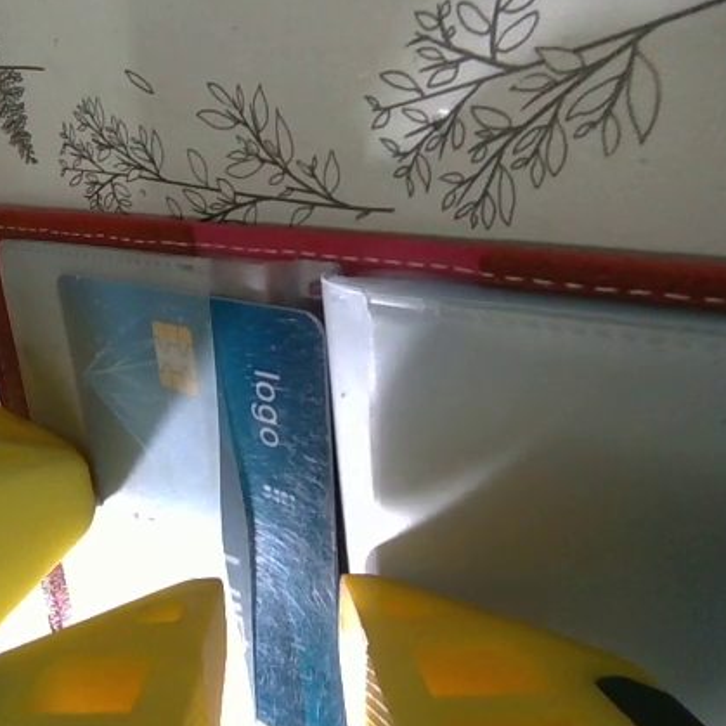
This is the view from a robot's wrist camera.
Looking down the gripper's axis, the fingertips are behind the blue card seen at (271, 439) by 1.5 cm.
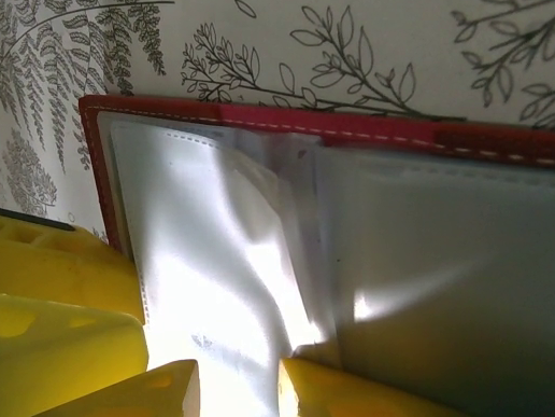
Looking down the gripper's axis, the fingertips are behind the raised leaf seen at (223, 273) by 1.5 cm.
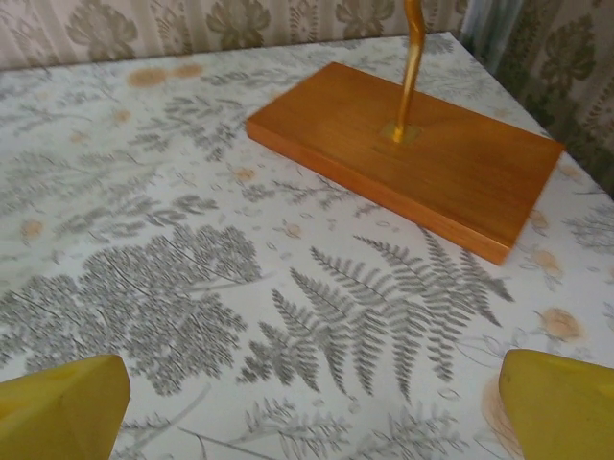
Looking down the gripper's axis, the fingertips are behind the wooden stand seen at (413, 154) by 19.5 cm.
